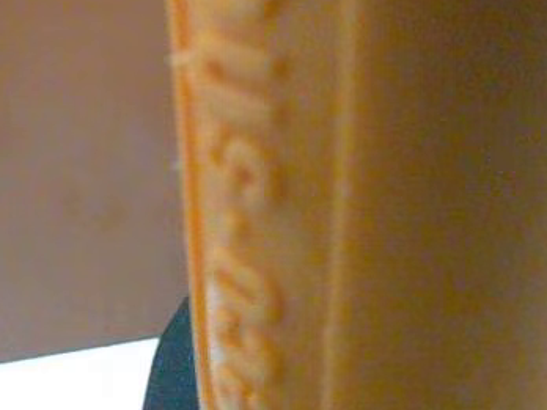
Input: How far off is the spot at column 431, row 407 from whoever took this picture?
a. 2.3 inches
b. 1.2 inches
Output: a
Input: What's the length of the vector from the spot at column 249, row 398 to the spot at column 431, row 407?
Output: 0.7 inches
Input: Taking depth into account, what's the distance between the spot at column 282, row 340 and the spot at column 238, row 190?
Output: 0.6 inches
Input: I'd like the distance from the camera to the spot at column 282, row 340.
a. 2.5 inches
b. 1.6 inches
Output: a
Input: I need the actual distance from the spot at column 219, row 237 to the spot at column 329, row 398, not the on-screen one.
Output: 0.7 inches
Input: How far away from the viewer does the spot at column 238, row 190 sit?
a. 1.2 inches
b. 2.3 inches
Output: b
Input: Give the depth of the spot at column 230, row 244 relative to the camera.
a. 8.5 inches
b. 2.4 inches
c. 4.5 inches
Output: b
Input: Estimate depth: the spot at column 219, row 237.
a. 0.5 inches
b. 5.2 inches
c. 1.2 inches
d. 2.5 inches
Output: d
